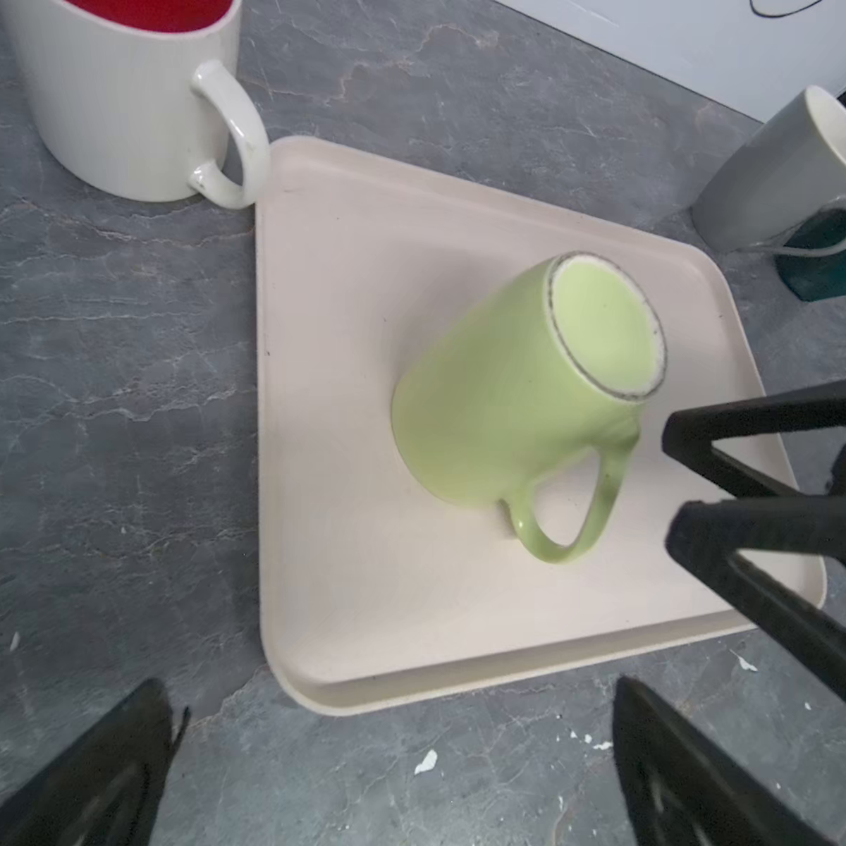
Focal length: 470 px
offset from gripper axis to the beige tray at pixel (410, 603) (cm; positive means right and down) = 1, 8
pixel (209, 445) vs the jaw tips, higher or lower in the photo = higher
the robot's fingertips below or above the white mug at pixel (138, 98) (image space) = below
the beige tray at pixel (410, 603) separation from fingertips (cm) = 12
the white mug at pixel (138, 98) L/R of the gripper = left
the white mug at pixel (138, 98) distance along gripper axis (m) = 0.15
